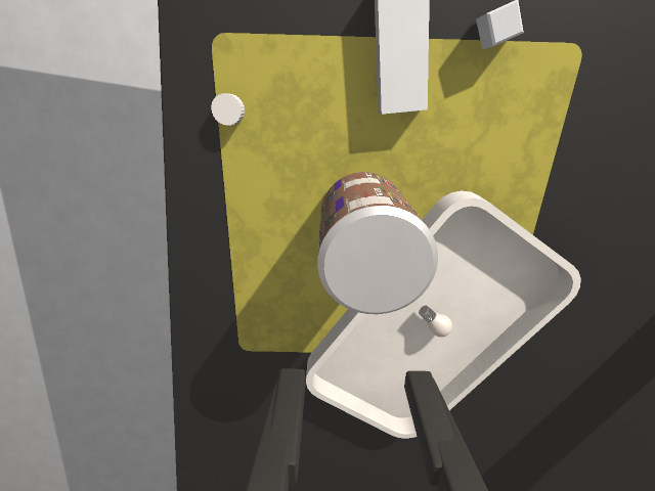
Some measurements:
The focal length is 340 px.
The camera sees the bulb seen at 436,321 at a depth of 330 mm.
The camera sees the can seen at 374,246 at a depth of 203 mm.
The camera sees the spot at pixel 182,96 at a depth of 274 mm.
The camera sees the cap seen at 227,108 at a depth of 265 mm.
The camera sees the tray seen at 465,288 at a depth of 337 mm.
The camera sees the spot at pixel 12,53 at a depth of 881 mm.
